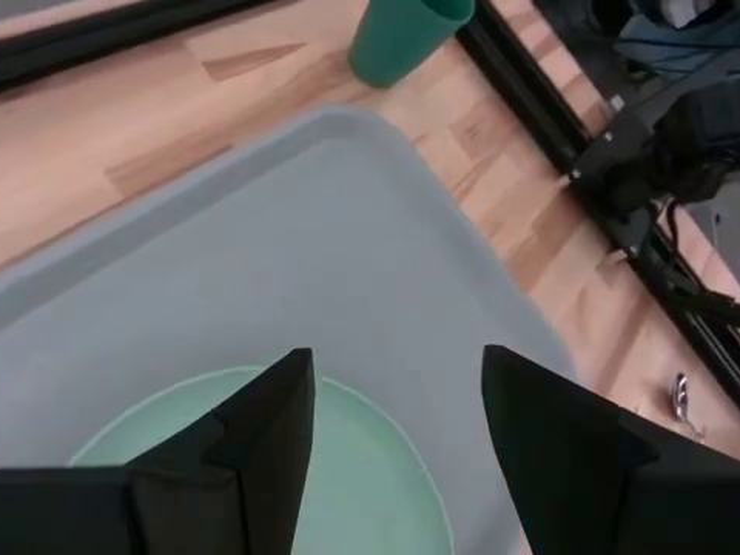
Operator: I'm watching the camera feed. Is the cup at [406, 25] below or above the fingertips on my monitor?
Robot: Above.
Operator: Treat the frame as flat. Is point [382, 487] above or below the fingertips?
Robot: Below.
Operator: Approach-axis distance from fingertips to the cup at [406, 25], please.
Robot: Approximately 14.0 in.
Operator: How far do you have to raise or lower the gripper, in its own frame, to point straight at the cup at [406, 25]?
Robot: Up by 4.5 in.
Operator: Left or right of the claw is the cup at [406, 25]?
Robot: Right.
